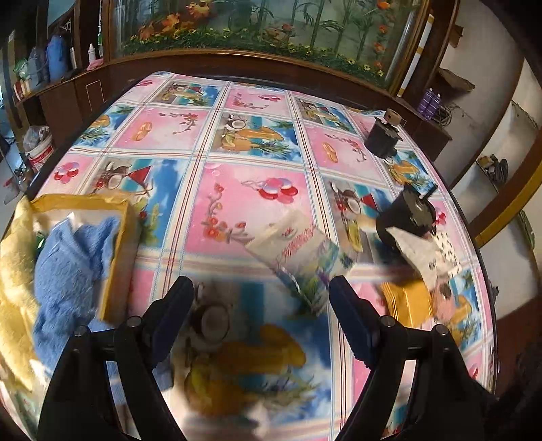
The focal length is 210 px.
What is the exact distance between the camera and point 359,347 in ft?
0.221

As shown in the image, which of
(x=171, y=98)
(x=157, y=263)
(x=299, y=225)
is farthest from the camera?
(x=171, y=98)

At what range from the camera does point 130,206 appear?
148 mm

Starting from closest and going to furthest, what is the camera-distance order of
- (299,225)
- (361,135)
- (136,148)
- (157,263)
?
(157,263) → (299,225) → (136,148) → (361,135)

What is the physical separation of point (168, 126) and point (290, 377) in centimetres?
35.9

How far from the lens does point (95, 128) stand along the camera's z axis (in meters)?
0.245

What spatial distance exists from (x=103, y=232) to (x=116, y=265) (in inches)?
1.50

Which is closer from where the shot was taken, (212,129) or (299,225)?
(299,225)

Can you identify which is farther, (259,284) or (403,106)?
(403,106)

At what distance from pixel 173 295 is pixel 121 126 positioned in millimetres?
326

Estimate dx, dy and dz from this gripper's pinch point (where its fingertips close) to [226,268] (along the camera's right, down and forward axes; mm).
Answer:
(-30, 4, 46)

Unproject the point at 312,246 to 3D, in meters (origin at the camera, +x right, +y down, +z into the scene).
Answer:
(0.047, 0.022, 0.186)

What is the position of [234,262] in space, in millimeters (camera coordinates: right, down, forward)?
(-23, 35, 180)

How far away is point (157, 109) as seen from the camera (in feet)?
1.009

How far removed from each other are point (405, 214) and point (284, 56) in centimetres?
114.6

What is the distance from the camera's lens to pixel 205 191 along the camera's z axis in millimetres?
220

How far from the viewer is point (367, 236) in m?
0.224

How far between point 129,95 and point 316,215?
0.435m

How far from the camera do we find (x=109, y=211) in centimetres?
14.5

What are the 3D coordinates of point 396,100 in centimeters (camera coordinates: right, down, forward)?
(87.8, -78.9, 97.2)

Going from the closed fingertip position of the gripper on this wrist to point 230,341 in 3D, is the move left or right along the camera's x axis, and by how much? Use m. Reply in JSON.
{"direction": "left", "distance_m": 0.023}

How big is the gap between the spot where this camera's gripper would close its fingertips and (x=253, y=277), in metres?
0.047

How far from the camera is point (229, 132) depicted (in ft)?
0.966

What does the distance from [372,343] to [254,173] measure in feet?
0.724

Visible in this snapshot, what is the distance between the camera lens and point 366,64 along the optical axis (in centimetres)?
89.2

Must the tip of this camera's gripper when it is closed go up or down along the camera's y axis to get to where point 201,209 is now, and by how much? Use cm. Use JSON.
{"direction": "up", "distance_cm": 4.9}

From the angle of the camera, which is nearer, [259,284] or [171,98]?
[259,284]
